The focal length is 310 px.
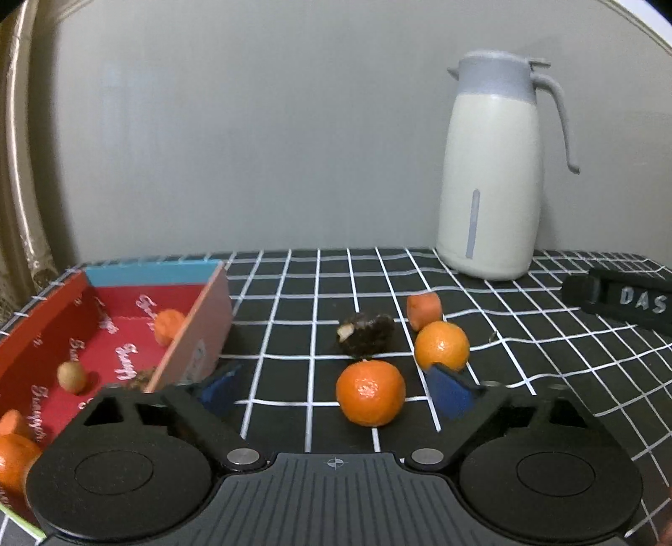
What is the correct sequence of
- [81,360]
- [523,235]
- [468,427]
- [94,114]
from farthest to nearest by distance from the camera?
[94,114], [523,235], [81,360], [468,427]

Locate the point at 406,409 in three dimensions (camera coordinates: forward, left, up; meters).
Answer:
(0.181, -0.044, -0.075)

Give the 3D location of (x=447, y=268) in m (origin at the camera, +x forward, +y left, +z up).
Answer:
(0.356, -0.133, 0.024)

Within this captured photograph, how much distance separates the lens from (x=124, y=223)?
0.439 meters

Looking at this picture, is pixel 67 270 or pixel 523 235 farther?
pixel 67 270

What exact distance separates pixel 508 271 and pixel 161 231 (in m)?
0.501

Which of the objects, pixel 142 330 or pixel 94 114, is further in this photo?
pixel 94 114

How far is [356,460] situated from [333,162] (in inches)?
15.73

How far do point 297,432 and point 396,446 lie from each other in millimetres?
58

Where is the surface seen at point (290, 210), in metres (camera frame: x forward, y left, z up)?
(0.433, 0.065, 0.111)

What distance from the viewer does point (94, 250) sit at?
461 millimetres

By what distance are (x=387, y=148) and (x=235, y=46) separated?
266mm

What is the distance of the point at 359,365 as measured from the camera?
0.551 feet

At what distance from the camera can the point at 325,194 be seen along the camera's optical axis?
1.382ft

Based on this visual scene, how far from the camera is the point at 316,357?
229 mm

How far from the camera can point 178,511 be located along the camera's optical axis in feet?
0.130

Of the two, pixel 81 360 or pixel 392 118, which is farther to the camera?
pixel 392 118

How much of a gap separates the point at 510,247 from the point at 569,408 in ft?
0.909

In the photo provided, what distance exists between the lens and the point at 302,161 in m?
0.401

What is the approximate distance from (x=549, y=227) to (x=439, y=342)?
39.4 centimetres

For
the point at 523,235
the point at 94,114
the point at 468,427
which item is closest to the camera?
the point at 468,427

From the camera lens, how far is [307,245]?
0.456 m

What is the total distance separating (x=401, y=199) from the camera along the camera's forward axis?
421mm
